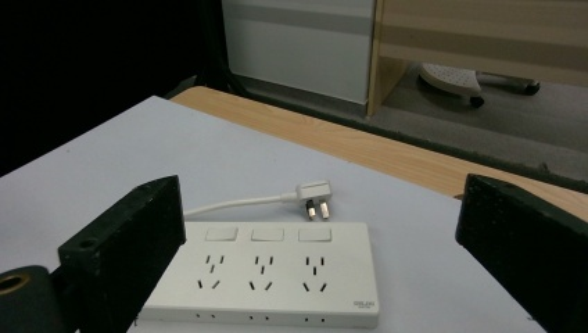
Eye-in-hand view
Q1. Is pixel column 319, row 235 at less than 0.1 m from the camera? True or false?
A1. false

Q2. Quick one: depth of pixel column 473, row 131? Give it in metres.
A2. roughly 1.391 m

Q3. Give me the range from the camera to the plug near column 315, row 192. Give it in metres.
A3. roughly 0.304 m

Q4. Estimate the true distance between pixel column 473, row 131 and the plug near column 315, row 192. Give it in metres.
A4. roughly 1.374 m

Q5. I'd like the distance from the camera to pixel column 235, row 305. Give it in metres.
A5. roughly 0.231 m

